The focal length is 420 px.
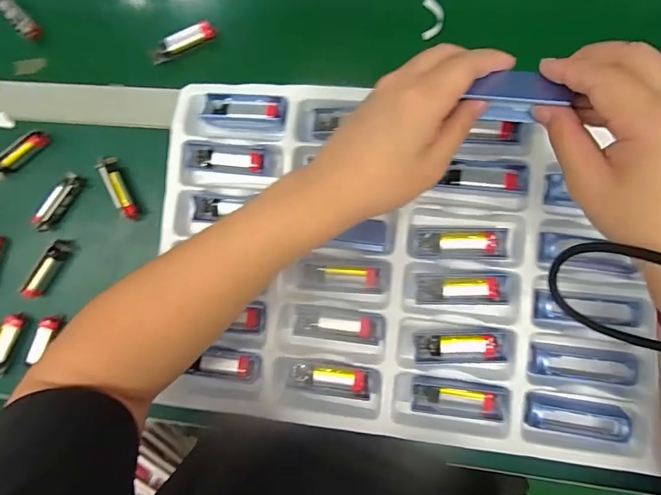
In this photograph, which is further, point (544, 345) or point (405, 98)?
point (544, 345)

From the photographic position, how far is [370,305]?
1.266 feet

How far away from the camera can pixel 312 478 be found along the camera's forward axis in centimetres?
30.4

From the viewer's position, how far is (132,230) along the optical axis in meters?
0.443

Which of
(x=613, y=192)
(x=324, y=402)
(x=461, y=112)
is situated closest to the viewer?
(x=613, y=192)

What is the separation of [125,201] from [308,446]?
0.291 m

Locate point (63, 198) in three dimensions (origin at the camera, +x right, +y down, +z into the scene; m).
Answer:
(-0.275, -0.050, 0.437)

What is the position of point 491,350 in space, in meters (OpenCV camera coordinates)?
(0.141, 0.090, 0.369)

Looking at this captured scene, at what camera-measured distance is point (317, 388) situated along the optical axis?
15.22 inches

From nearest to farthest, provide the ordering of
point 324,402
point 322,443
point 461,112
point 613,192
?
point 613,192
point 461,112
point 322,443
point 324,402

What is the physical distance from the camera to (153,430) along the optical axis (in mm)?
542

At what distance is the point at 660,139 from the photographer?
214 millimetres

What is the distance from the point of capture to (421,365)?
0.376 metres

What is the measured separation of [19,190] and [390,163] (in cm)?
42.1

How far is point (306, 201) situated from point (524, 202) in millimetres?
205

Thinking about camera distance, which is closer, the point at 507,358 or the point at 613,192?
the point at 613,192

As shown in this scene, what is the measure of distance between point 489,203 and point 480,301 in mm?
88

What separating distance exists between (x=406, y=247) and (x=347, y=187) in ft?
0.422

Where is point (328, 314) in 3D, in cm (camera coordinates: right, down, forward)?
(-0.2, 6.1, 38.8)

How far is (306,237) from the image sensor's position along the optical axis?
0.292 m

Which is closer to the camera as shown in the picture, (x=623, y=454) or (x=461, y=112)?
(x=461, y=112)

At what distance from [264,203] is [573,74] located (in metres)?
0.207

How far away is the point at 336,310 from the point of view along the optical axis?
0.388 metres
